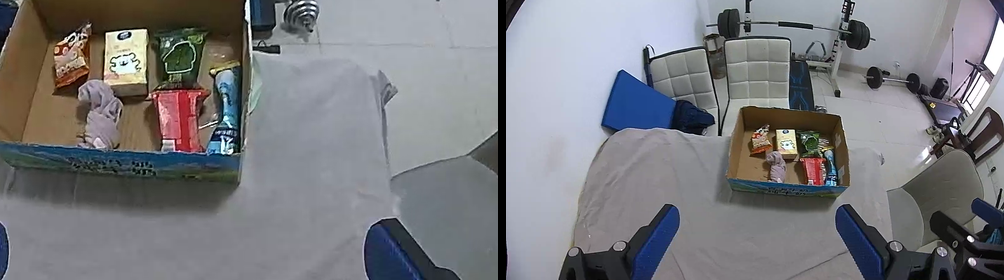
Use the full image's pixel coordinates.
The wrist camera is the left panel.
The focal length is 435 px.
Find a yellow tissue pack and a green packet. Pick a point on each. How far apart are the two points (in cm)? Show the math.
Yellow tissue pack: at (127, 54), depth: about 60.9 cm
Green packet: at (180, 57), depth: about 60.0 cm
Difference across the image: about 7.5 cm
Depth difference = 60.9 - 60.0 = 0.9 cm
Distance = sqrt(difference across the image^2 + depth difference^2) = sqrt(7.5^2 + 0.9^2) = 7.6 cm
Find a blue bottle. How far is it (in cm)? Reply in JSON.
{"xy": [229, 112], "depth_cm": 56.5}
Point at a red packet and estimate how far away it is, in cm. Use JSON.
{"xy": [178, 120], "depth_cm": 55.1}
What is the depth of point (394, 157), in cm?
127.4
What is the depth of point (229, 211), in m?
0.53
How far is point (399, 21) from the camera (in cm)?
156.5
